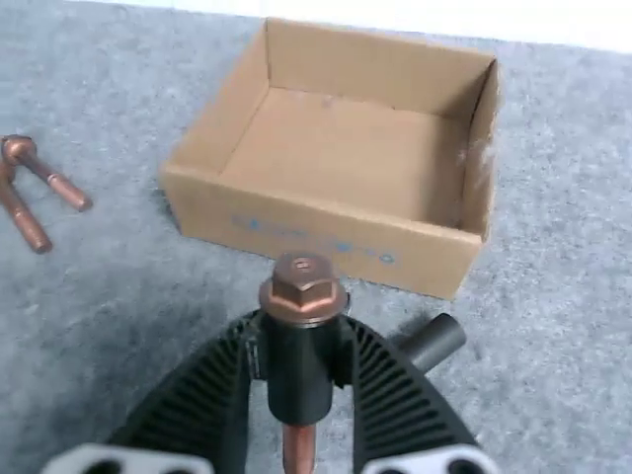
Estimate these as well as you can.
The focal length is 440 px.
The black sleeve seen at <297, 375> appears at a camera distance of 11.4 centimetres.
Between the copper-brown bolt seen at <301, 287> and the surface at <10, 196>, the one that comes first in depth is the copper-brown bolt seen at <301, 287>.
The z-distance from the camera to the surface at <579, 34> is 38.1 centimetres.
